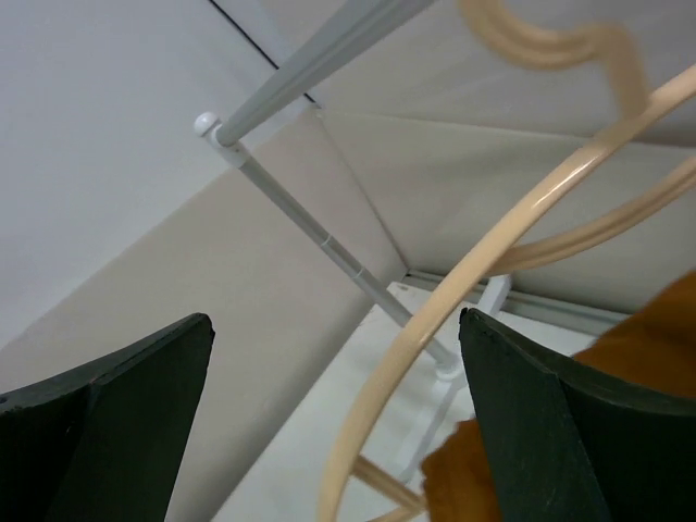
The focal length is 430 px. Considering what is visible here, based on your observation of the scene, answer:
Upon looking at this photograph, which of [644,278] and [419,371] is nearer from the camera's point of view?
[644,278]

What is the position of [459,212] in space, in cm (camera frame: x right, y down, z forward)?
(16.9, -7.9, 66.4)

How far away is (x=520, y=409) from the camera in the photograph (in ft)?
0.32

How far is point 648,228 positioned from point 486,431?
1.357ft

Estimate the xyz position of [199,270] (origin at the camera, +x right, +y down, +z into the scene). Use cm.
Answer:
(-27.5, 1.1, 78.5)

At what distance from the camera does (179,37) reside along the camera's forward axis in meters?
0.71

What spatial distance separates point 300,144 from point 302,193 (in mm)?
92

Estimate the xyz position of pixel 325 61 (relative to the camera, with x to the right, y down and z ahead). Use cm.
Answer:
(-1.2, -9.9, 20.8)

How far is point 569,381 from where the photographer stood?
82mm

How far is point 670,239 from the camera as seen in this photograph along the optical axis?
42.1 cm

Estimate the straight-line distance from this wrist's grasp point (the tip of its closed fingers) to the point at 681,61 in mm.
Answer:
322

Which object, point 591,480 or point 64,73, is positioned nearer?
point 591,480

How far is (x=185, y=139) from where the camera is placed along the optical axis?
0.75 meters

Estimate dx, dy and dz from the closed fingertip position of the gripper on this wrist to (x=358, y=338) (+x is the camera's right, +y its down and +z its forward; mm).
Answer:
(23, 142, 780)

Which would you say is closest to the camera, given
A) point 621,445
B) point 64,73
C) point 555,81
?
point 621,445

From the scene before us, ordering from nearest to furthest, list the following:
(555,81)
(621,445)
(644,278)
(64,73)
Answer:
(621,445) → (555,81) → (644,278) → (64,73)

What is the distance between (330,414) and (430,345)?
1.022ft

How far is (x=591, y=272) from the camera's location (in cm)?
54.7

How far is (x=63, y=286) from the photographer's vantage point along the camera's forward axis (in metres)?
0.70

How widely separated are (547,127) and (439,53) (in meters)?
0.14

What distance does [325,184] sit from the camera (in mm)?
848

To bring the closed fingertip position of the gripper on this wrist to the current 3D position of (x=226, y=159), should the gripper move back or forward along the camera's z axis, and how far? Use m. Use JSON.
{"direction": "forward", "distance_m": 0.307}

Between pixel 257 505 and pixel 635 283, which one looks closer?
pixel 635 283

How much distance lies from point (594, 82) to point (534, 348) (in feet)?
1.12

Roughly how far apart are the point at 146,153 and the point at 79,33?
7.64 inches

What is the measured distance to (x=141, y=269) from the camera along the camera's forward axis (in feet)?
2.42

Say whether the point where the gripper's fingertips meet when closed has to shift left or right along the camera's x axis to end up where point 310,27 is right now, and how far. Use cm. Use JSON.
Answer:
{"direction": "left", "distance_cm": 5.2}
